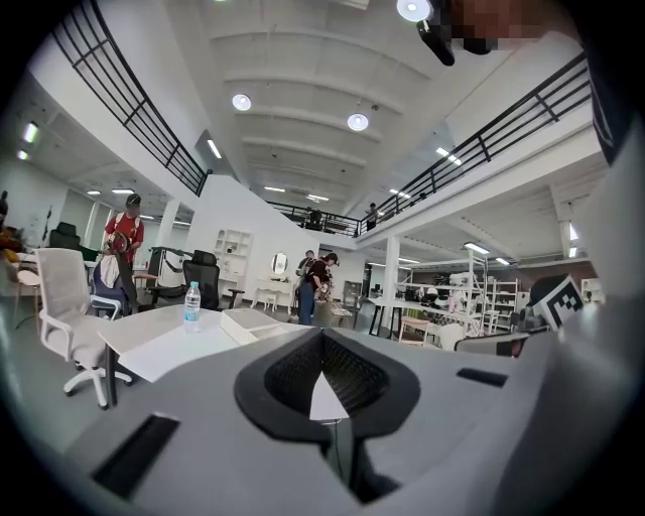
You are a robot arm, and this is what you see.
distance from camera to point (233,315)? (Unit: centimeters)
68.0 cm.

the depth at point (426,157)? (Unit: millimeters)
4611 mm.

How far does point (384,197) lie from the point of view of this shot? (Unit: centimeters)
760.4 cm.

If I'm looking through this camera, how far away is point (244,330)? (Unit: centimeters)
53.8 cm.

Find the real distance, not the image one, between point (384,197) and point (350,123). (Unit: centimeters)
521.1 cm.

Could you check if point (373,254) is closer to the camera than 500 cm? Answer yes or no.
No.

